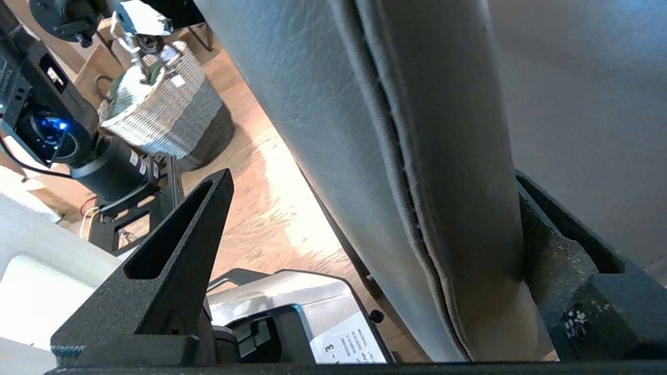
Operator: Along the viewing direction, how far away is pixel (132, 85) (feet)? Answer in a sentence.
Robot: Pixel (132, 85) sits about 4.3 ft away.
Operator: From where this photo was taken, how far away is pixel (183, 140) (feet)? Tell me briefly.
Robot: Somewhere near 4.3 ft.
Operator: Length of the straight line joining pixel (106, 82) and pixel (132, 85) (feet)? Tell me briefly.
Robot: Straight line: 0.4 ft.
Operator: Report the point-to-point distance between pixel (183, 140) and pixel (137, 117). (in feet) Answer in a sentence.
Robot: They're about 0.6 ft apart.
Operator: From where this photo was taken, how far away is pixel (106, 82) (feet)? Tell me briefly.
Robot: Looks like 4.3 ft.
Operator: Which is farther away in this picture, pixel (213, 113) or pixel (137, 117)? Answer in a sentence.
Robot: The more distant is pixel (213, 113).
